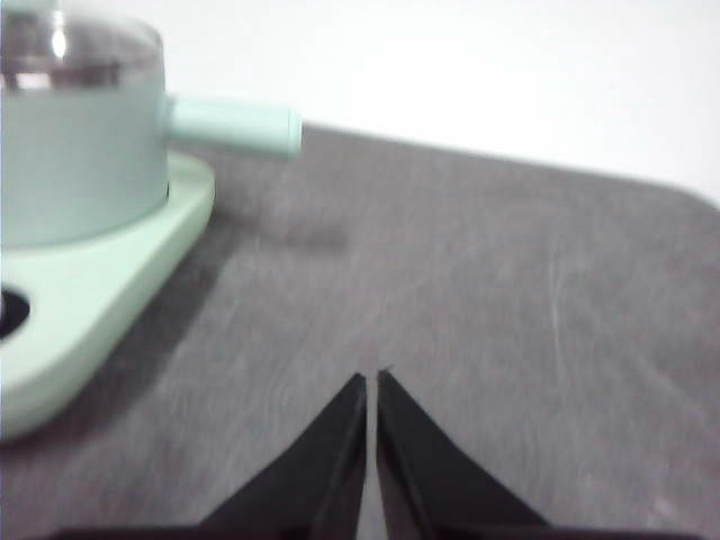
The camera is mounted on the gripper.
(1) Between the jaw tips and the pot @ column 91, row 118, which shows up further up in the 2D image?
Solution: The pot @ column 91, row 118
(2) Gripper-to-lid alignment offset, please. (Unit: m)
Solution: Left 0.178 m; up 0.087 m
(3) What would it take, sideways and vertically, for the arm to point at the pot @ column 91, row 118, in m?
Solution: Left 0.137 m; up 0.050 m
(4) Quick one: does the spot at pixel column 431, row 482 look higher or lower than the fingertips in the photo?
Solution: Lower
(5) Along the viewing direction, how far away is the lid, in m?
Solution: 0.293 m
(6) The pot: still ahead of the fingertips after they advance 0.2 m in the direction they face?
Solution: No
